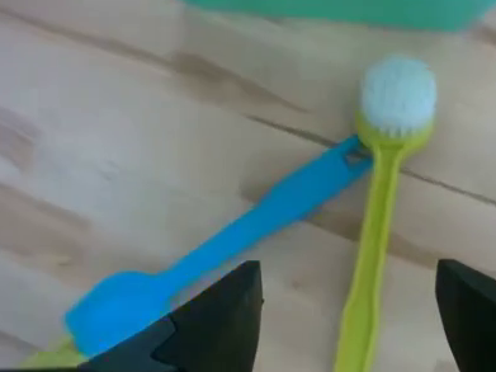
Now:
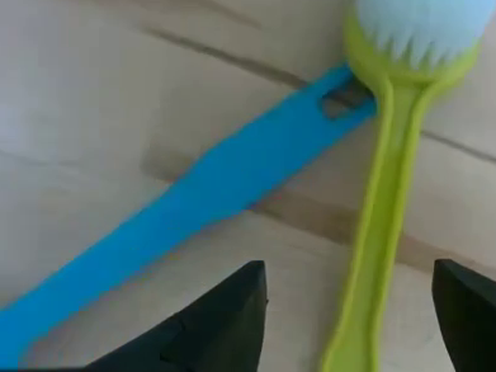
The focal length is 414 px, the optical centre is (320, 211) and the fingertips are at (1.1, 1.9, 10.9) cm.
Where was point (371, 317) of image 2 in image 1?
[373, 286]
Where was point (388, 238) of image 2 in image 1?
[382, 236]
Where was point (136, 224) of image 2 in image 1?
[234, 226]
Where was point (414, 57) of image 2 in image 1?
[393, 132]
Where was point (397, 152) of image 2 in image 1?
[383, 189]
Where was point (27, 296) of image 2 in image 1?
[173, 263]
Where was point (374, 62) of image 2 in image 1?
[369, 134]
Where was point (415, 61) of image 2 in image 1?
[394, 134]
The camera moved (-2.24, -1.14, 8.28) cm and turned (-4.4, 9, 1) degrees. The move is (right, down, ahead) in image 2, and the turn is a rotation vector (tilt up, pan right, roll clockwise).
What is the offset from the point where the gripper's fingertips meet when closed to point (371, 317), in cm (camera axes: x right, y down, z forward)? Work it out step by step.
Match in image 1: (373, 286)
Lens distortion: small
With the camera's turn undone = (373, 286) rotated by (4.4, -9, -1) degrees = (308, 253)
Shift in y = 253 - 317 = -64 px
Pixels from centre = 253 - 211 = 42 px
Depth = (focal length * move down - pixels from centre * move ahead) / shift = (414 * (-1.14) - 42 * 8.28) / (-64) = (-471.96 - 347.76) / (-64) = -819.72 / (-64) = 12.8 cm
Right of the camera = (x - centre x) * depth / focal length = (371 - 320) * 12.8 / 414 = 1.6 cm
Down from the camera = (y - centre y) * depth / focal length = (317 - 211) * 12.8 / 414 = 3.3 cm
From the fingertips = (right, down, depth) - fingertips = (1.6, 3.3, 12.8) - (1.1, 1.9, 10.9) = (0.5, 1.4, 1.9) cm
Would closing now pinch that exact spot? no
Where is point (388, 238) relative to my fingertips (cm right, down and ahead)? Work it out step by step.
Match in image 1: (382, 236)
Lens distortion: small
With the camera's turn undone = (382, 236) rotated by (4.4, -9, -1) degrees = (317, 204)
Shift in x = 317 - 388 = -71 px
Pixels from centre = 317 - 320 = -3 px
Depth = (focal length * move right - pixels from centre * move ahead) / shift = (414 * (-2.24) - (-3) * 8.28) / (-71) = (-927.36 - (-24.84)) / (-71) = -902.52 / (-71) = 12.7 cm
Right of the camera = (x - centre x) * depth / focal length = (388 - 320) * 12.7 / 414 = 2.1 cm
Down from the camera = (y - centre y) * depth / focal length = (238 - 211) * 12.7 / 414 = 0.8 cm
From the fingertips = (right, down, depth) - fingertips = (2.1, 0.8, 12.7) - (1.1, 1.9, 10.9) = (1.0, -1.1, 1.8) cm
Would closing now pinch that exact spot? no
